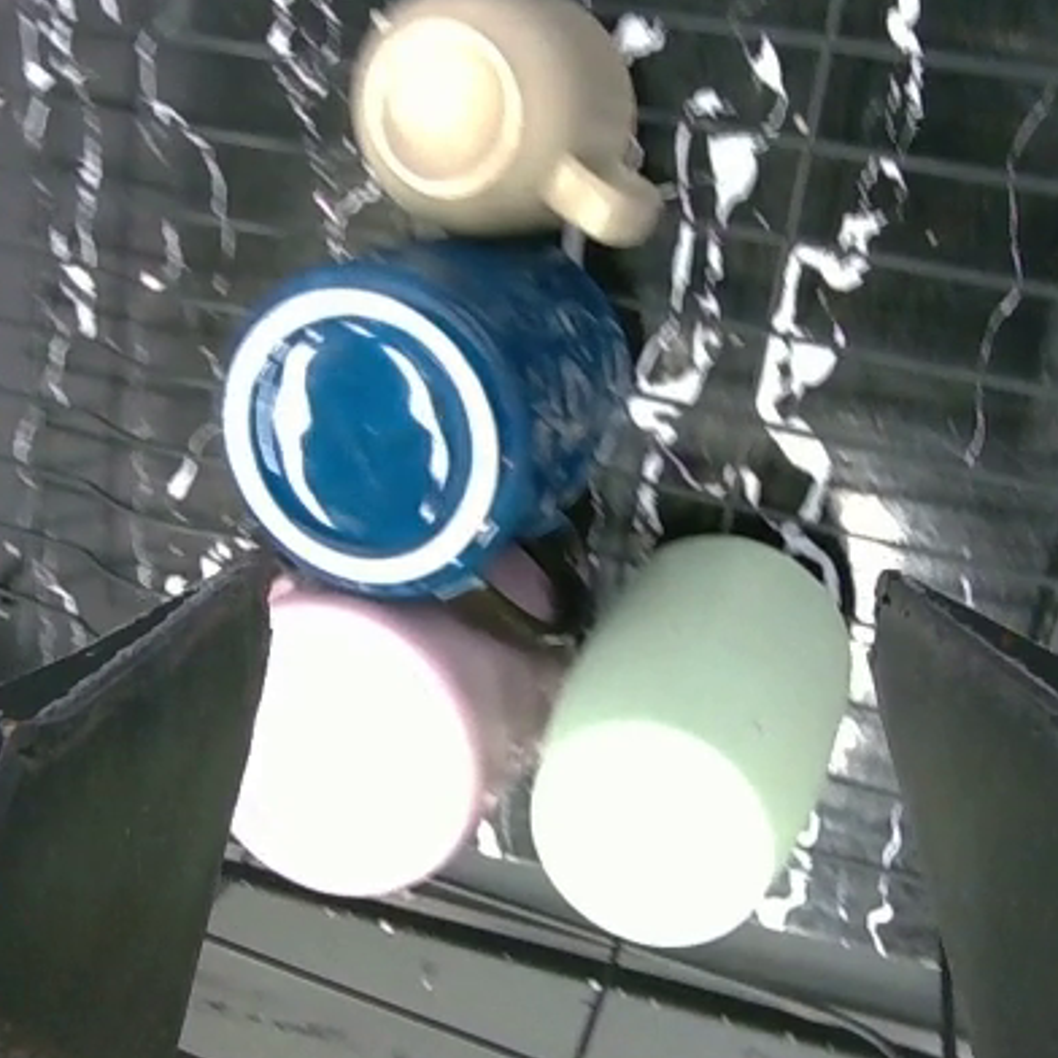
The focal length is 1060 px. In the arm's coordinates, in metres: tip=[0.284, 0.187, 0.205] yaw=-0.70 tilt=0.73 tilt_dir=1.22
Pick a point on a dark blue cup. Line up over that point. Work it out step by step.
Dark blue cup: at (422, 395)
Spot straight below the gripper: (748, 411)
Error right in the picture ~ -0.060 m
Error up in the picture ~ 0.016 m
Picture right, in the arm's axes = (cos(yaw), sin(yaw)) = (cos(-0.70), sin(-0.70)) = (0.765, -0.644)
Picture up, in the arm's axes = (-sin(yaw), cos(yaw)) = (0.644, 0.765)
Move = error right * picture right + error up * picture up = -0.060 * (0.765, -0.644) + 0.016 * (0.644, 0.765) = (-0.036, 0.051) m
Target = tip + move = (0.284, 0.187) + (-0.036, 0.051) = (0.248, 0.238) m
Length of the move = sqrt((-0.036)**2 + 0.051**2) = 0.062 m
Lined up to begin with (within 0.02 m)? 0.062 >= 0.02, so no
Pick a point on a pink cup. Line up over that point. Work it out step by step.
Pink cup: at (398, 713)
Spot straight below the gripper: (748, 411)
Error right in the picture ~ -0.070 m
Error up in the picture ~ -0.063 m
Picture right, in the arm's axes = (cos(yaw), sin(yaw)) = (cos(-0.70), sin(-0.70)) = (0.765, -0.644)
Picture up, in the arm's axes = (-sin(yaw), cos(yaw)) = (0.644, 0.765)
Move = error right * picture right + error up * picture up = -0.070 * (0.765, -0.644) + (-0.063) * (0.644, 0.765) = (-0.094, -0.003) m
Target = tip + move = (0.284, 0.187) + (-0.094, -0.003) = (0.190, 0.184) m
Length of the move = sqrt((-0.094)**2 + (-0.003)**2) = 0.094 m
Lined up to begin with (within 0.02 m)? 0.094 >= 0.02, so no
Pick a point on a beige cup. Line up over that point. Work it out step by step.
Beige cup: at (495, 101)
Spot straight below the gripper: (748, 411)
Error right in the picture ~ -0.051 m
Error up in the picture ~ 0.084 m
Picture right, in the arm's axes = (cos(yaw), sin(yaw)) = (cos(-0.70), sin(-0.70)) = (0.765, -0.644)
Picture up, in the arm's axes = (-sin(yaw), cos(yaw)) = (0.644, 0.765)
Move = error right * picture right + error up * picture up = -0.051 * (0.765, -0.644) + 0.084 * (0.644, 0.765) = (0.015, 0.097) m
Target = tip + move = (0.284, 0.187) + (0.015, 0.097) = (0.299, 0.284) m
Length of the move = sqrt(0.015**2 + 0.097**2) = 0.098 m
Lined up to begin with (within 0.02 m)? 0.098 >= 0.02, so no
